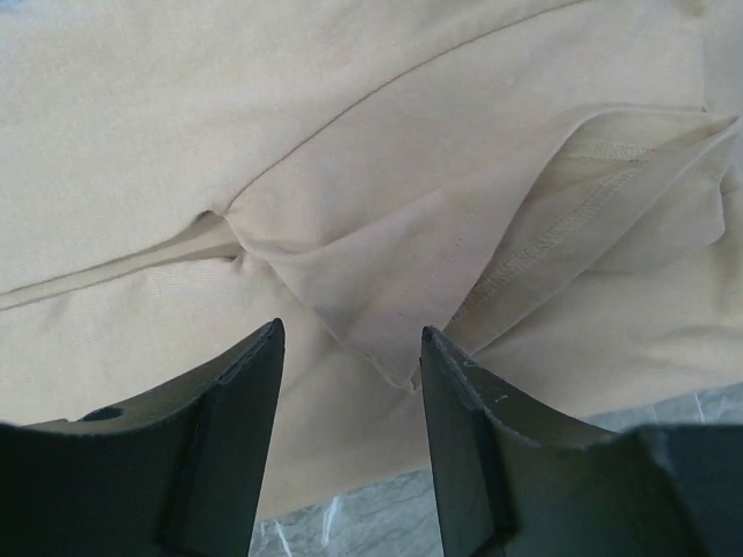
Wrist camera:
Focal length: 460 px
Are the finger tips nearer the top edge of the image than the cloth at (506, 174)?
No.

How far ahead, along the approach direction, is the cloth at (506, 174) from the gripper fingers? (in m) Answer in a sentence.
To be level with the cloth at (506, 174), the gripper must still advance 0.077 m.

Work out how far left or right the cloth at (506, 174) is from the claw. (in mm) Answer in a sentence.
With respect to the gripper tips, the lateral displacement of the cloth at (506, 174) is 63 mm right.

